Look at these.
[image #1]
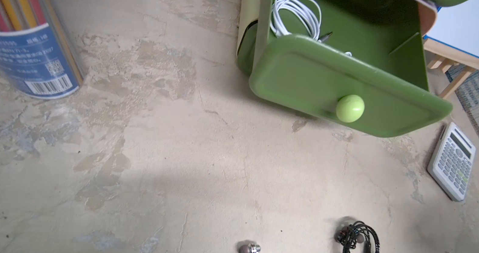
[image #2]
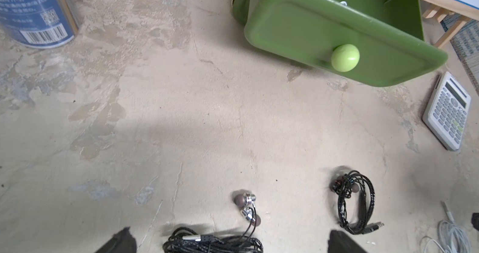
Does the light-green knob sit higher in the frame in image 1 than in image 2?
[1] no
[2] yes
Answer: [1] no
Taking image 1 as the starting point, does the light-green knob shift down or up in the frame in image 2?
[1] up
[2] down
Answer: [1] up
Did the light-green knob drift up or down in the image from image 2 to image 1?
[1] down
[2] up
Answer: [1] down
